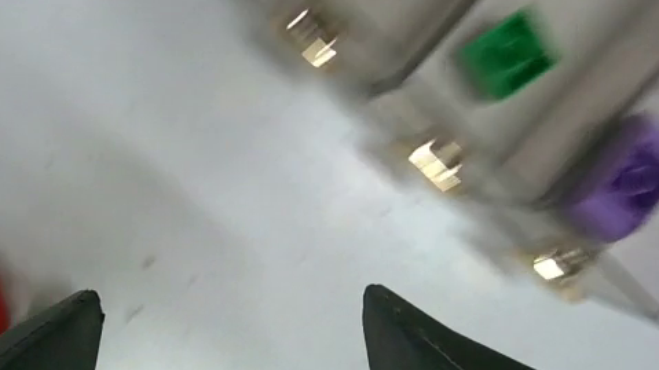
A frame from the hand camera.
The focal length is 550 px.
To reach the green brick at (509, 55), which vertical direction in the picture must the purple brick at (625, 185) travel?
up

one word, left or right: which side of the green brick at (509, 55) is the purple brick at (625, 185) on in the picture?
right

